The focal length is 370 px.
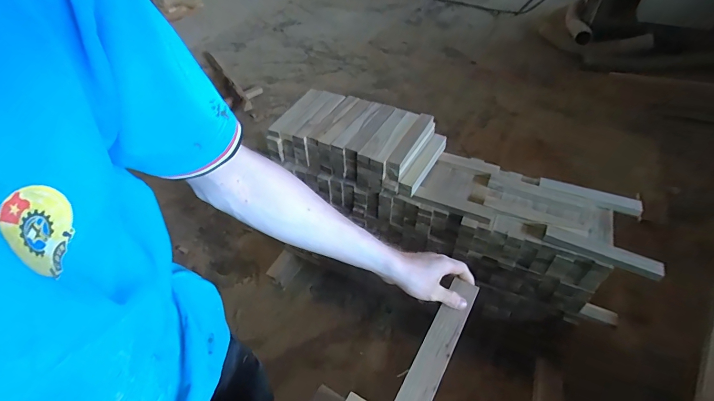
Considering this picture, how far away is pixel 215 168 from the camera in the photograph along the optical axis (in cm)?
34.5

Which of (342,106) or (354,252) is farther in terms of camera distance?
(342,106)

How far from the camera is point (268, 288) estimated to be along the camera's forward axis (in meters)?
1.537

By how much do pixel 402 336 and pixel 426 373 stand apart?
0.881 metres

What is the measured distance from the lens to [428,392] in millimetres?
453

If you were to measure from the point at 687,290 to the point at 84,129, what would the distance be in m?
1.829

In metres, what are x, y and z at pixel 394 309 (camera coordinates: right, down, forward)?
(0.139, 0.406, 1.368)

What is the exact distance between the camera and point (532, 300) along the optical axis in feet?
3.390

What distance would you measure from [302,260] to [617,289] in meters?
1.274

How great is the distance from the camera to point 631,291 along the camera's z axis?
145.5 cm

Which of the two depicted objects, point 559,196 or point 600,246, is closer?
point 600,246

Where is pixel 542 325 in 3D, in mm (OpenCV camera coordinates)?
(581, 391, 1151)

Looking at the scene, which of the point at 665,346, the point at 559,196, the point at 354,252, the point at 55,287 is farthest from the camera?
the point at 665,346

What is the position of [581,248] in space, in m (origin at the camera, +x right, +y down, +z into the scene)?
(0.524, 0.112, 0.856)

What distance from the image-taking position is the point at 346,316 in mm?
1451

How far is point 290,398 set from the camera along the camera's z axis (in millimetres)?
1217

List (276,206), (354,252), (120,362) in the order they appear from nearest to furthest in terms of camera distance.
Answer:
(120,362)
(276,206)
(354,252)

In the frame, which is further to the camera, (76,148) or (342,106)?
(342,106)

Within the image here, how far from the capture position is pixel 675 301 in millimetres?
1365

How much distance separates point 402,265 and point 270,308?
111.4 centimetres

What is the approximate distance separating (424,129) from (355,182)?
9.64 inches

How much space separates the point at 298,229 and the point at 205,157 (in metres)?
0.148

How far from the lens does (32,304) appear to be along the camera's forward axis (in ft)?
0.602
